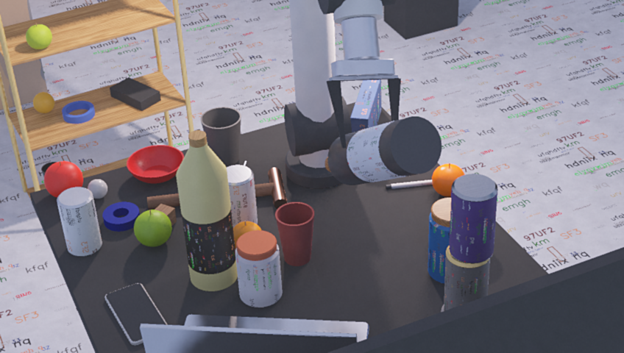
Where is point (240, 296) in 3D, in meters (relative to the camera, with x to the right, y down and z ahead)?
(-0.129, 0.216, 1.963)

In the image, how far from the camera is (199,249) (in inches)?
76.30

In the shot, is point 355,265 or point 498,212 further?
point 498,212

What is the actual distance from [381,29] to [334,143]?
2.70 m

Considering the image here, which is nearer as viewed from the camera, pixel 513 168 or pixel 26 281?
pixel 26 281

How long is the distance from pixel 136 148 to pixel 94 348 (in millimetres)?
1984

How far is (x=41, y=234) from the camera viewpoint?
344.6 cm

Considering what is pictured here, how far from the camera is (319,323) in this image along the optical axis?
1.89m

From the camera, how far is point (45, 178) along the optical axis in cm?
221.5

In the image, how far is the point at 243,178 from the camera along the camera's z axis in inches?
81.32

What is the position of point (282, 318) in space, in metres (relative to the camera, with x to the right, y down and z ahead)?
(-0.052, 0.248, 1.906)

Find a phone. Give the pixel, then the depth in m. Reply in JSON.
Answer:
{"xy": [133, 310], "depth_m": 1.944}

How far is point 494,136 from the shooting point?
12.452ft

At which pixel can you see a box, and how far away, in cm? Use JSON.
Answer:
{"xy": [367, 106], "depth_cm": 232.2}

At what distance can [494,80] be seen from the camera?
13.460 feet

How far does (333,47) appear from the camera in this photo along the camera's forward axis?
2110 mm

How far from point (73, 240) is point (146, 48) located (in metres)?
2.45

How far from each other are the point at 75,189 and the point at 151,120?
192.9 centimetres

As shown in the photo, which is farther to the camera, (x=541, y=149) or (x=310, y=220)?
(x=541, y=149)
